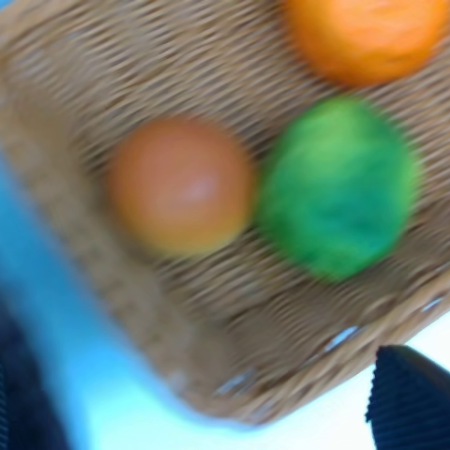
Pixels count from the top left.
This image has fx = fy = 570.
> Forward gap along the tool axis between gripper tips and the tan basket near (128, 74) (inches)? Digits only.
7.9
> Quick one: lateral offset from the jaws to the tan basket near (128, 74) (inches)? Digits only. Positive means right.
-1.0
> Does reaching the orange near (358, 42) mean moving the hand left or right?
right
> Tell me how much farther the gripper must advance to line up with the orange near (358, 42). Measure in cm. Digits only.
18.5
